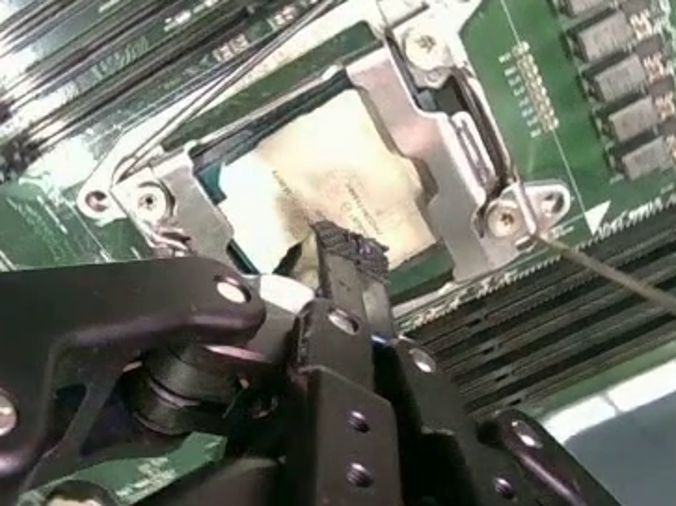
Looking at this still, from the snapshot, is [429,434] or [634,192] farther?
[634,192]

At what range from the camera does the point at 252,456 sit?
0.086 meters

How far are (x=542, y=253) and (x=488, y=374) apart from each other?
0.122 feet

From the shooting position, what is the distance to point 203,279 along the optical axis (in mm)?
112

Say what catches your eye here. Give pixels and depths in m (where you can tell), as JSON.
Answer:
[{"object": "thin wire lever", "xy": [662, 306]}, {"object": "cpu cover", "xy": [446, 133], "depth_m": 0.157}]

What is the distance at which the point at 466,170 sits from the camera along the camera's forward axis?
0.530ft

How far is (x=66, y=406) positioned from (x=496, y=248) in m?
0.124

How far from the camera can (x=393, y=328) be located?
0.139 meters

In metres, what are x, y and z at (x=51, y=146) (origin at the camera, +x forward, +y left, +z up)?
(0.165, 0.065, 0.024)

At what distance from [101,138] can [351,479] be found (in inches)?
4.44

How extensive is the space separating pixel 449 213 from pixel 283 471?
97 millimetres

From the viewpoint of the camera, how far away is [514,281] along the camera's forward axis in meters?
0.194

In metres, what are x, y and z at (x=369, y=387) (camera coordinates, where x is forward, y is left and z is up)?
(0.109, -0.005, -0.020)

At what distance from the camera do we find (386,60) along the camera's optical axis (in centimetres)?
15.1

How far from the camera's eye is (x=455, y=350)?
200mm

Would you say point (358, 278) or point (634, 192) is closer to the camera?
point (358, 278)

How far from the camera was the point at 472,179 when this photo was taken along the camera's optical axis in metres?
0.163

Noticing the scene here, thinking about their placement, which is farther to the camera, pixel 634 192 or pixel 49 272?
pixel 634 192
